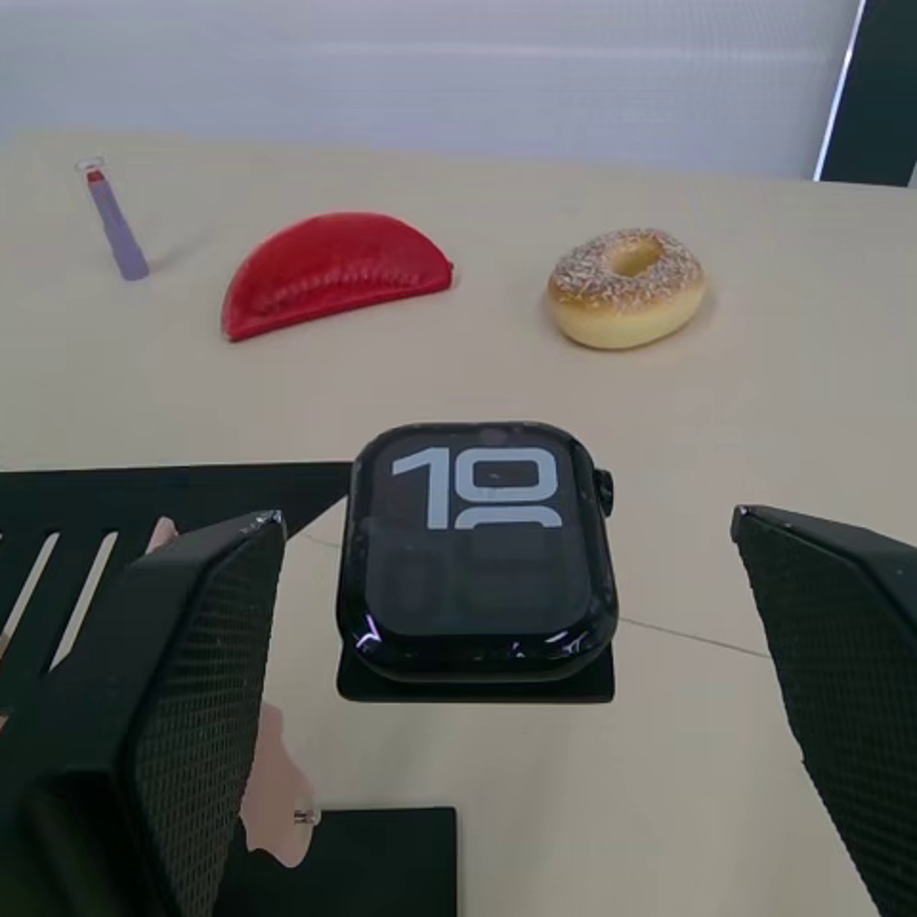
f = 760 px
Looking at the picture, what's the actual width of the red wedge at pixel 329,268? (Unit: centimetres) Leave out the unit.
6.4
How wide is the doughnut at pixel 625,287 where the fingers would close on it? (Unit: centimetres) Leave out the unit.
8.4
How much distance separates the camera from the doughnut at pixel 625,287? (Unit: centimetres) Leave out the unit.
40.1
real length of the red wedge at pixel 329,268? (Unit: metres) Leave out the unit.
0.129
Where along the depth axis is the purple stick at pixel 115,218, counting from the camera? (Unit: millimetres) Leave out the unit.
499
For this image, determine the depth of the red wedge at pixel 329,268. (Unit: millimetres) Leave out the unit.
460
